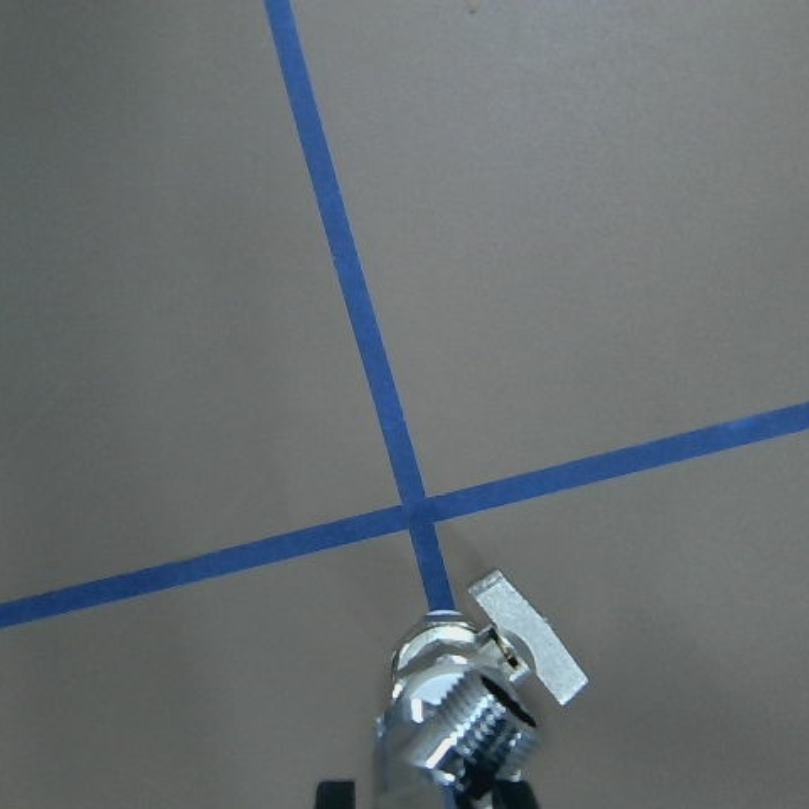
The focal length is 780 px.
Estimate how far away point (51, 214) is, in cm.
32.4
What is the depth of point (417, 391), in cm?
30.8
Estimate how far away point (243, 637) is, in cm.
31.4
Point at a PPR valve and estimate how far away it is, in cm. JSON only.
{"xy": [466, 717], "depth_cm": 17.0}
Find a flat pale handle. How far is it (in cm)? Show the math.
Location: (530, 637)
Edge pixels: (484, 577), (577, 693)
Size in the image = √((577 - 484)² + (693 - 577)²) = 149 px
Real size ≈ 4.9 cm
Depth = focal length × real size / size in the image = 780 × 4.9 / 149 = 25.7 cm
